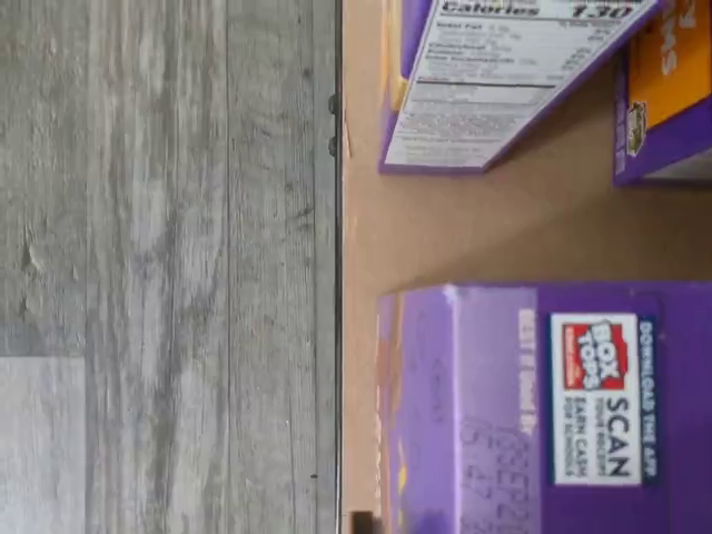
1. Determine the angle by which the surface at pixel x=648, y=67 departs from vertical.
1 degree.
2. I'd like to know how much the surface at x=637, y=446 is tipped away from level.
5 degrees.
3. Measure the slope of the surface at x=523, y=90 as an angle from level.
90 degrees.
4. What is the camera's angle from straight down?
3 degrees.
